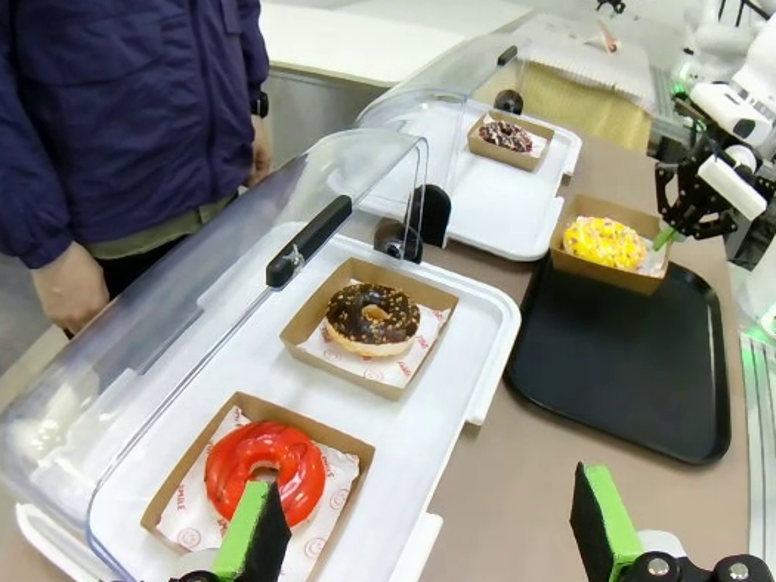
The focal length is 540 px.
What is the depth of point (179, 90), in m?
0.535
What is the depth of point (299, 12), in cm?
154.3
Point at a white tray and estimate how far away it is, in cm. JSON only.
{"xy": [411, 433], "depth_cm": 46.6}
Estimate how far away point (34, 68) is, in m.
0.417
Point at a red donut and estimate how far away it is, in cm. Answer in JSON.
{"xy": [260, 445], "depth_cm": 40.1}
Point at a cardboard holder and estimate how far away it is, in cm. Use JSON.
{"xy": [303, 324], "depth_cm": 52.2}
